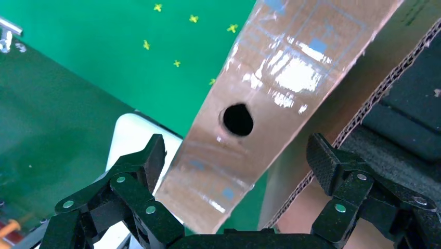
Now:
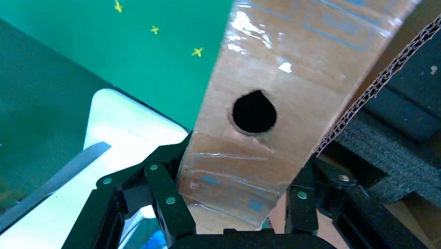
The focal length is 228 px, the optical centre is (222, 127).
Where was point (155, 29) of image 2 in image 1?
[177, 63]
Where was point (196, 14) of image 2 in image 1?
[213, 50]
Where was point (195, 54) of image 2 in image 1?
[211, 83]
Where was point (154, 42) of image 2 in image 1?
[175, 74]
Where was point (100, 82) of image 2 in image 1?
[125, 108]
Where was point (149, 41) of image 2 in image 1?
[171, 72]
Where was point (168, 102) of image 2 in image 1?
[187, 126]
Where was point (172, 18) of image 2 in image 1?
[192, 54]
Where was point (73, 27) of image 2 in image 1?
[106, 61]
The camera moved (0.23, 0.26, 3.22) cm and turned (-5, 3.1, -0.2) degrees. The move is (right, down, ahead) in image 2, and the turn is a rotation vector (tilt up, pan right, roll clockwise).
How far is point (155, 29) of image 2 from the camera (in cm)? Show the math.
In image 1: (177, 63)
Lens distortion: small
Corrected for the turn = (177, 63) rotated by (5, -3.1, 0.2) degrees = (163, 40)
Shift in y = 40 - 29 = 11 px
Pixels from centre = 40 - 127 = -87 px
Depth = (focal length * move down - pixels from centre * move ahead) / shift = (228 * 0.26 - (-87) * 3.22) / 11 = (59.28 - (-280.14)) / 11 = 339.42 / 11 = 30.9 cm
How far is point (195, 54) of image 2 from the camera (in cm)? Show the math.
In image 1: (211, 83)
Lens distortion: small
Corrected for the turn = (211, 83) rotated by (5, -3.1, 0.2) degrees = (198, 62)
Shift in y = 62 - 54 = 8 px, too small to triangulate
Depth by eye ≈ 30.7 cm
